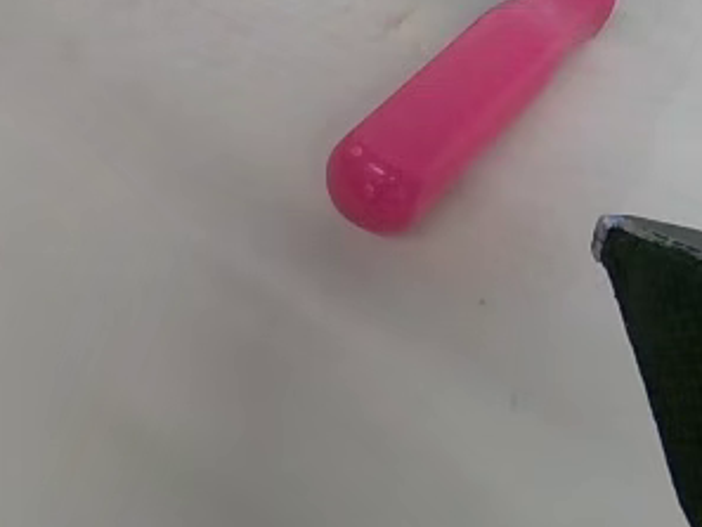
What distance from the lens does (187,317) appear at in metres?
0.172

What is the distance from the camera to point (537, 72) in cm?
20.1

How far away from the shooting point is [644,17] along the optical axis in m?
0.230

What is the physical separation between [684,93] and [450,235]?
69 mm

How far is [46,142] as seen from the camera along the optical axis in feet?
0.619

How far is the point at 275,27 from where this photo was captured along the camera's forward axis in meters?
0.216

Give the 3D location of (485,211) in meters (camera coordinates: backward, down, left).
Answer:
(-0.196, -0.011, -0.027)

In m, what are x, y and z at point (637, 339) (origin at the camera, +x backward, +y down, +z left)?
(-0.102, 0.008, -0.029)

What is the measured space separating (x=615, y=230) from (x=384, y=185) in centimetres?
7.6

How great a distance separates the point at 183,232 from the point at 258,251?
0.61 inches

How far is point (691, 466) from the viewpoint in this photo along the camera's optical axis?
9.0cm

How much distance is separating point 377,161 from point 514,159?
0.127ft

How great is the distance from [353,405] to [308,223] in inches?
1.60

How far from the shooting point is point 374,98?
20.9cm

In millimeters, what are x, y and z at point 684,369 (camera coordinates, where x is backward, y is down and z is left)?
(-91, 9, -30)

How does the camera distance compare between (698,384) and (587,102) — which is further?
(587,102)

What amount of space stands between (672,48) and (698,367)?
156 mm

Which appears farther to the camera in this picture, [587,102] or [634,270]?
[587,102]

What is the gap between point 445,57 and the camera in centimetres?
19.9

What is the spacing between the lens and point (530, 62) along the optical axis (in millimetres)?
200
